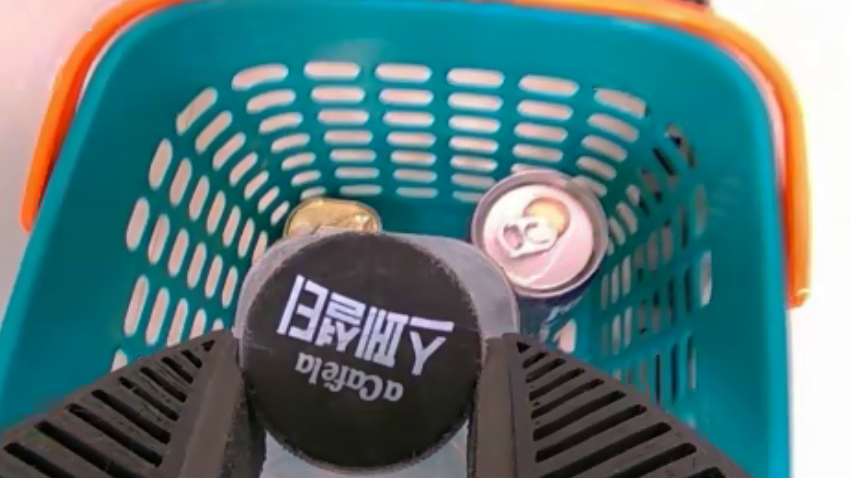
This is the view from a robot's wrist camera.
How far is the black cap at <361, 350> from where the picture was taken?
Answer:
11.3 centimeters.
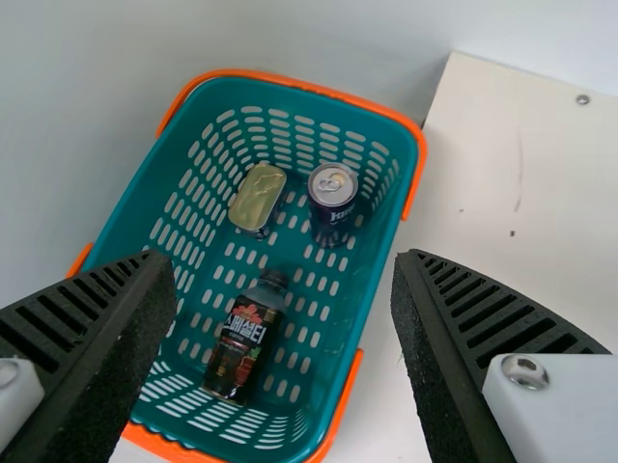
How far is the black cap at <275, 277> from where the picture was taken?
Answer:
48.5 centimeters.
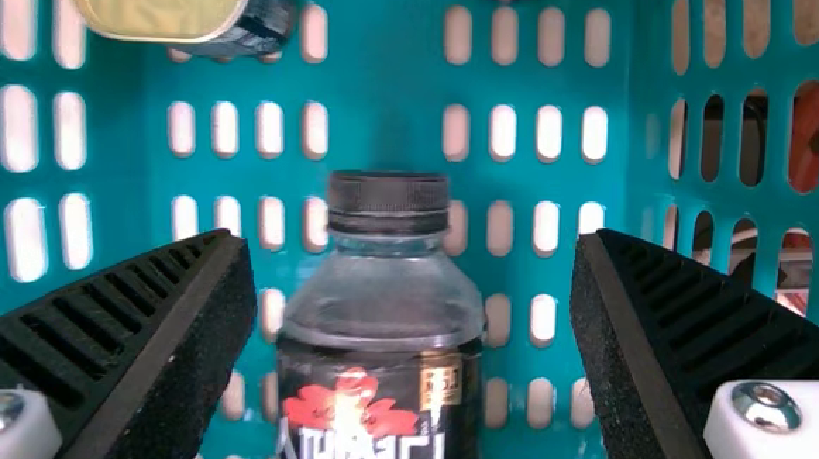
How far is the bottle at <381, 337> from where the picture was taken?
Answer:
15.6 centimeters.
